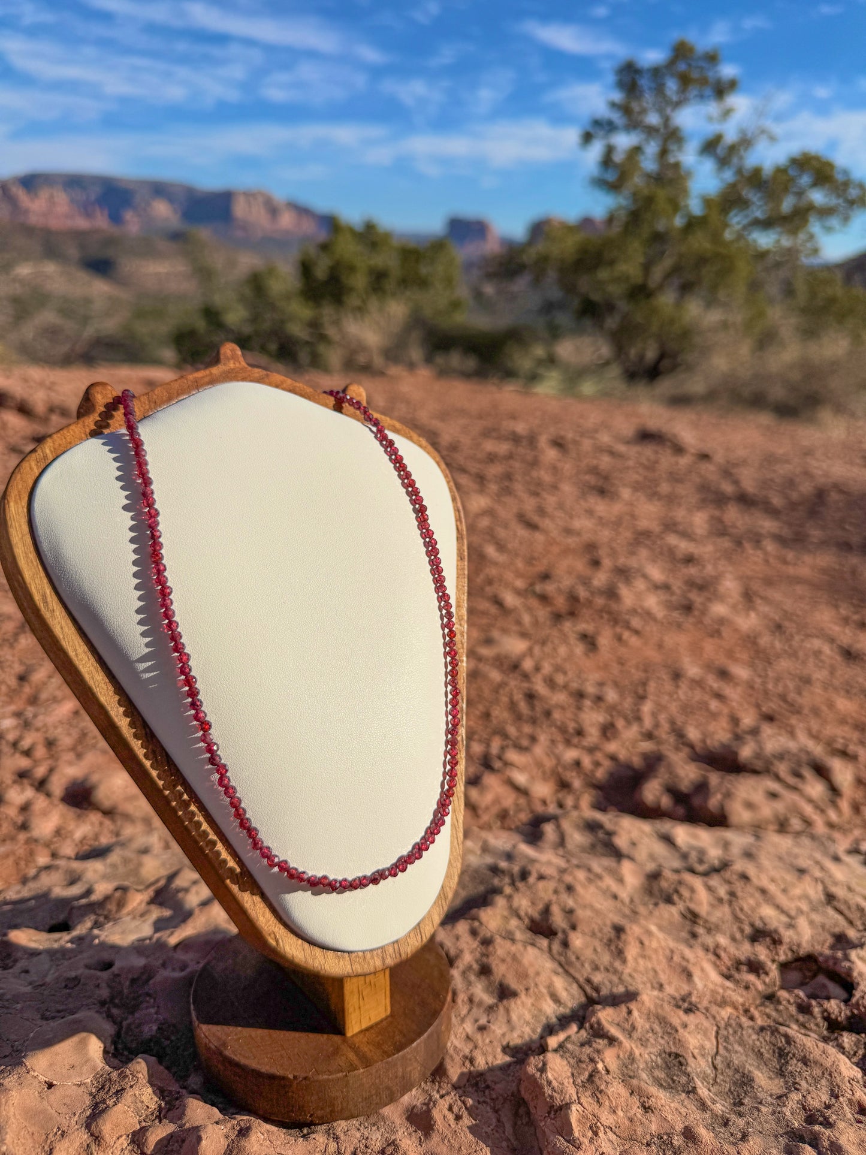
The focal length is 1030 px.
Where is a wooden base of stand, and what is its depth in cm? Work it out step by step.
Pixel: (308, 1043)
Edges: (195, 1034), (447, 1041)
Size in pixels = sqrt((447 - 195)**2 + (1041 - 1034)**2) = 252 px
Physical size ~ 10.0 cm
Depth = focal length * physical size / size in pixels = 1030 * 10.0 / 252 = 40.9 cm
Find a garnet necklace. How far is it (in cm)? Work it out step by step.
Pixel: (193, 684)
Edges: (127, 389), (391, 874)
Size in pixels = sqrt((391 - 127)**2 + (874 - 389)**2) = 552 px
Physical size ~ 20.0 cm
Depth = focal length * physical size / size in pixels = 1030 * 20.0 / 552 = 37.3 cm
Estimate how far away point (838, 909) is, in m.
0.540
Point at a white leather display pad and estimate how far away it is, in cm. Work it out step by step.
Pixel: (275, 631)
Edges: (173, 404), (409, 926)
Size in pixels = sqrt((409 - 173)**2 + (926 - 404)**2) = 573 px
Physical size ~ 20.8 cm
Depth = focal length * physical size / size in pixels = 1030 * 20.8 / 573 = 37.4 cm
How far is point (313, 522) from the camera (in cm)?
38.5
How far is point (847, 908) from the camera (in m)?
0.542
